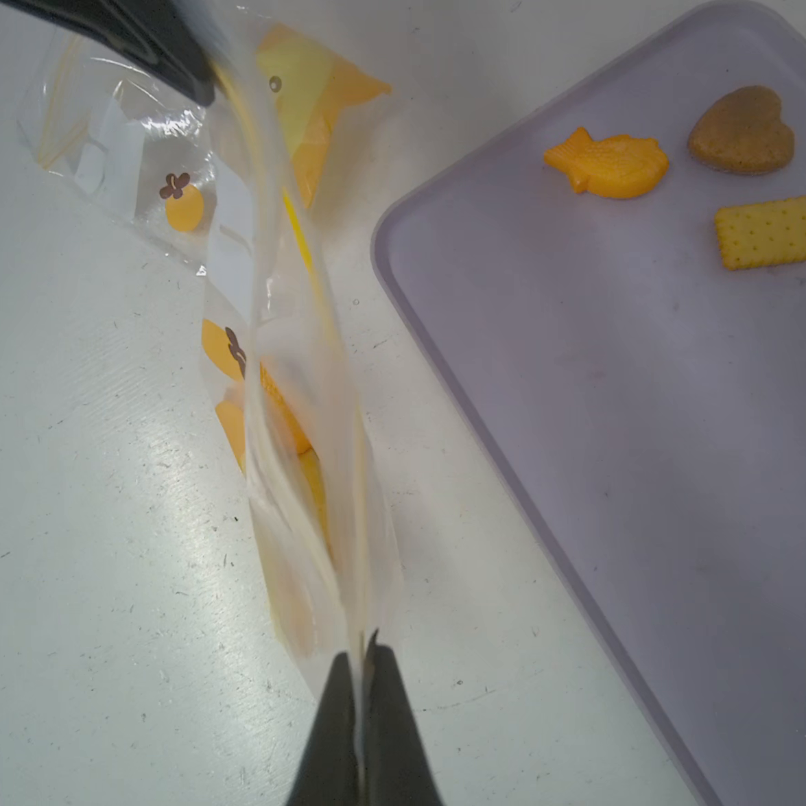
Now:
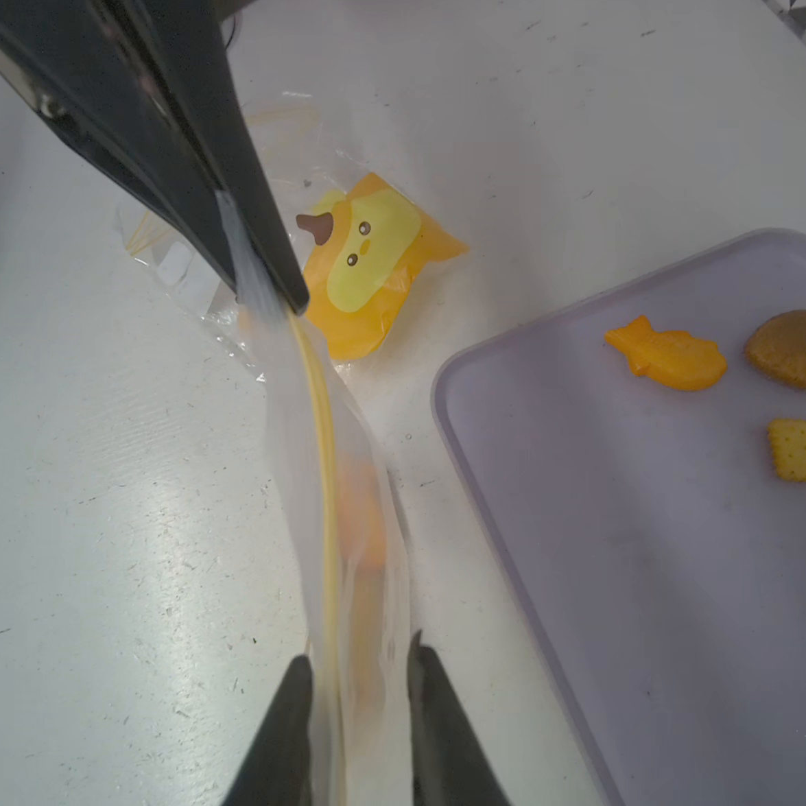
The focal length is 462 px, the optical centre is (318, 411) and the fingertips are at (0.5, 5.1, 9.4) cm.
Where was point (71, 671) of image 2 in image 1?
[74, 577]
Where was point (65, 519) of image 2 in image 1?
[39, 446]
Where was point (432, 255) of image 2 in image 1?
[348, 98]
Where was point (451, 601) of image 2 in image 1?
[415, 449]
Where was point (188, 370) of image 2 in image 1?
[128, 279]
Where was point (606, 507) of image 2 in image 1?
[554, 330]
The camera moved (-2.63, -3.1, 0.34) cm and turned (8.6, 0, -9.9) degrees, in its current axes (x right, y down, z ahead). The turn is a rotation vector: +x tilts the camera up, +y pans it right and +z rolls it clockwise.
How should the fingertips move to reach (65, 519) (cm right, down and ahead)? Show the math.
Match in image 1: (39, 446)
Lens distortion: small, but non-square pixels can throw off triangulation
Estimated depth ≈ 29.8 cm
Right of the camera ≈ -16.5 cm
Down from the camera ≈ 6.5 cm
From the fingertips = (right, down, depth) − fingertips = (-16.5, 6.5, 29.8) − (0.5, 5.1, 9.4) = (-17.0, 1.4, 20.4) cm
Between the fingers? no
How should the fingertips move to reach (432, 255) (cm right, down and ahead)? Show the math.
Match in image 1: (348, 98)
Lens distortion: small, but non-square pixels can throw off triangulation
Estimated depth ≈ 29.4 cm
Right of the camera ≈ 7.2 cm
Down from the camera ≈ -9.3 cm
From the fingertips = (right, down, depth) − fingertips = (7.2, -9.3, 29.4) − (0.5, 5.1, 9.4) = (6.7, -14.4, 20.0) cm
Between the fingers? no
